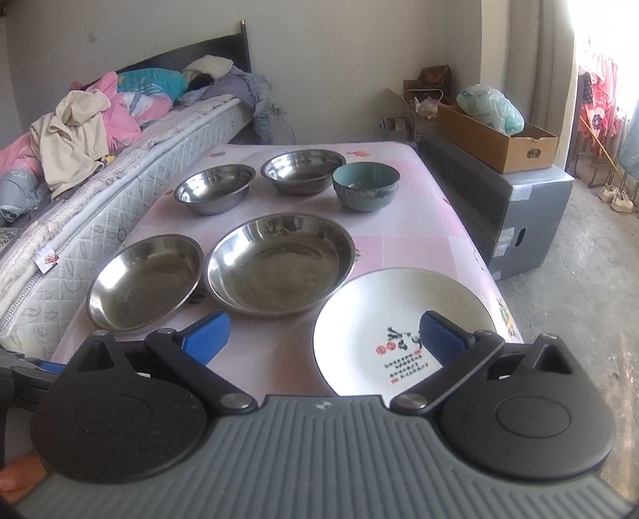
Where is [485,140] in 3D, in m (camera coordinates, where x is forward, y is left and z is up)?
(0.811, -0.512, 0.331)

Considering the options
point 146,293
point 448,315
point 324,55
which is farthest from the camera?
point 324,55

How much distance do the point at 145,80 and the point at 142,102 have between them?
48.7 centimetres

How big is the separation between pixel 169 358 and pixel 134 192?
3.209ft

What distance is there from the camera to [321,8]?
148.5cm

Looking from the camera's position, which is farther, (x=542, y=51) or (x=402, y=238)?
(x=542, y=51)

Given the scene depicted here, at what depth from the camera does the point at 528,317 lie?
831mm

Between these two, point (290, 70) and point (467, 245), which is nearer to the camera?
point (467, 245)

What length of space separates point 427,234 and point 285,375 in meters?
0.300

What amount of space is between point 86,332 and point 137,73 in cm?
184.7

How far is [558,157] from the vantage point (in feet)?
3.502

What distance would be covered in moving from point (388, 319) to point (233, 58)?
6.755 ft

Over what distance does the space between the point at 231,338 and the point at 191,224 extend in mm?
282

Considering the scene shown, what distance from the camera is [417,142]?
1618 millimetres

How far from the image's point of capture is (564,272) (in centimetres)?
96.5

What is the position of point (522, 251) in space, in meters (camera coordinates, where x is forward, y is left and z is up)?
(0.909, -0.717, -0.026)

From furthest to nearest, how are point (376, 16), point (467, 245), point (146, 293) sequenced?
1. point (376, 16)
2. point (467, 245)
3. point (146, 293)

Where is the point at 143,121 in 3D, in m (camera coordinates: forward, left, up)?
(1.166, 0.865, 0.591)

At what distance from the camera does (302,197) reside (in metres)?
0.567

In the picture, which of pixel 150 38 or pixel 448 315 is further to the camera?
pixel 150 38

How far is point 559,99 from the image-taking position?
88.0 centimetres

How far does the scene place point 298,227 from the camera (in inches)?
17.82

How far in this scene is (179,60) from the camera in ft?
5.508
